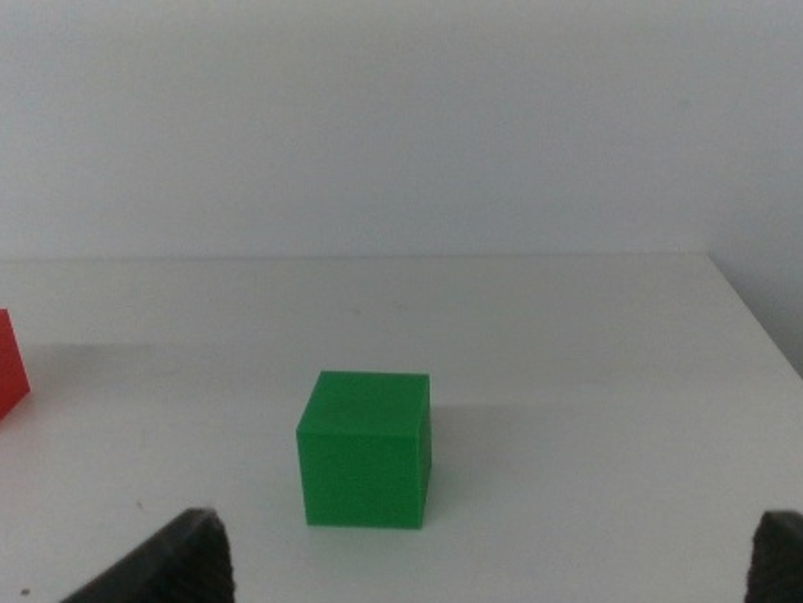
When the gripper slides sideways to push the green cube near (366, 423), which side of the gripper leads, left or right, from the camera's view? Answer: left
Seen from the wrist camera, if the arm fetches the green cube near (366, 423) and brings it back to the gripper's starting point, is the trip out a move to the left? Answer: yes
